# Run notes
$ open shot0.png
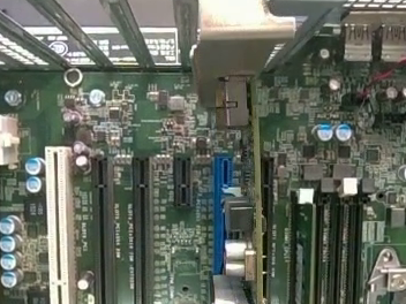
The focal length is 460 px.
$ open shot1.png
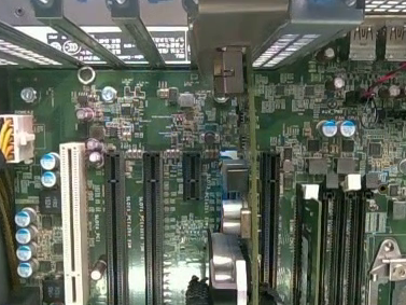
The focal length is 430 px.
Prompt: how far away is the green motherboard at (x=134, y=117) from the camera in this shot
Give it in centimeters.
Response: 22.4 cm

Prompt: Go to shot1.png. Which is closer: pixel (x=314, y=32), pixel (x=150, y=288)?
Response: Pixel (x=314, y=32)

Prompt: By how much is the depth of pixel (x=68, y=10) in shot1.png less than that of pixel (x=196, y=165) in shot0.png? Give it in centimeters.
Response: 11.7 cm

